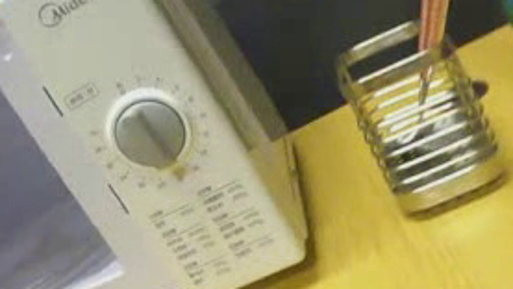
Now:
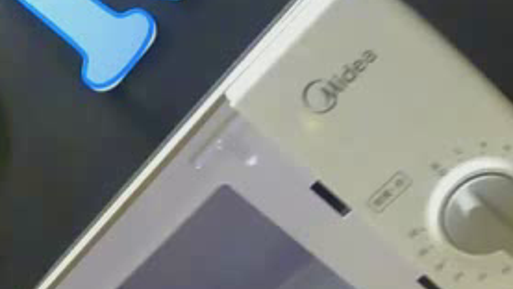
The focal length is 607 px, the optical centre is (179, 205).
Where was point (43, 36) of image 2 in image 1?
out of view
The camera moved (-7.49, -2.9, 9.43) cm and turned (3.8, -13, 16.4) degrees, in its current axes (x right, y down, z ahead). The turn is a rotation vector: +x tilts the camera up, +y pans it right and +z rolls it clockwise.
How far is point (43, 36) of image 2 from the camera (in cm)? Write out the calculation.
Same point in image 1: out of view, so can't triangulate
Depth by eye ~ 68.9 cm
